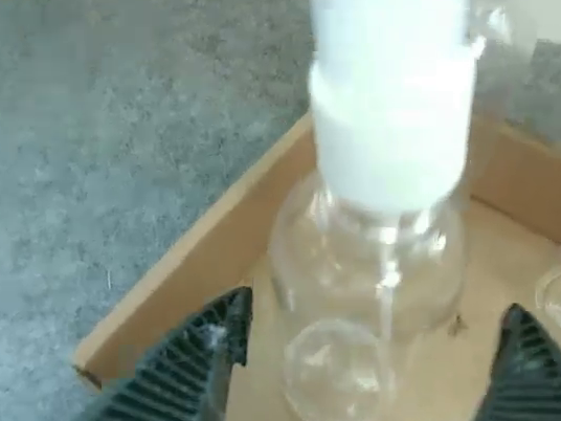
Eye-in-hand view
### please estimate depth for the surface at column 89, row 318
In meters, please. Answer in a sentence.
Along the camera's viewing axis, the surface at column 89, row 318 is 0.181 m out.

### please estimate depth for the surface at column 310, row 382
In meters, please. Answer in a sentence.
Along the camera's viewing axis, the surface at column 310, row 382 is 0.162 m out.

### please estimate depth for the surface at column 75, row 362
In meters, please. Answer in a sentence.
Along the camera's viewing axis, the surface at column 75, row 362 is 0.128 m out.

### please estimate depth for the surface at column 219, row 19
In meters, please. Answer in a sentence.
Along the camera's viewing axis, the surface at column 219, row 19 is 0.280 m out.

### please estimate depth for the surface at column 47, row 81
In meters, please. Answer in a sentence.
Along the camera's viewing axis, the surface at column 47, row 81 is 0.256 m out.

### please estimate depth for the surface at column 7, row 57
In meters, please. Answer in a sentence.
Along the camera's viewing axis, the surface at column 7, row 57 is 0.268 m out.

